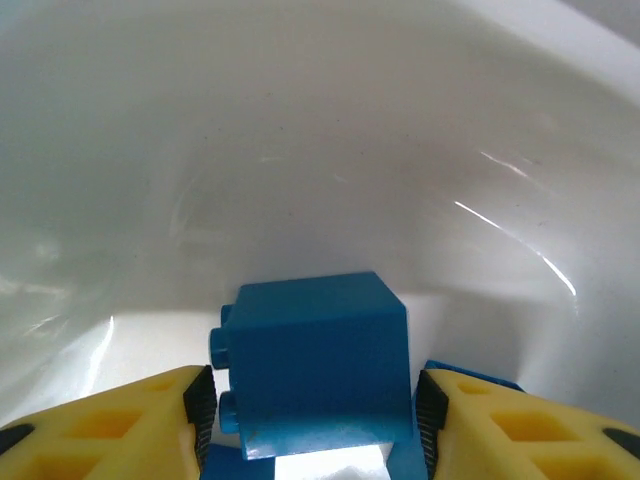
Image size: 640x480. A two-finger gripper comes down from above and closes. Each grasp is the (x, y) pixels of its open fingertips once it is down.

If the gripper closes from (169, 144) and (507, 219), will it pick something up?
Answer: No

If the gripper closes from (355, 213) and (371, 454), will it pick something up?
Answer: Yes

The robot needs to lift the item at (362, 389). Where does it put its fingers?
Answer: [[276, 477], [277, 206]]

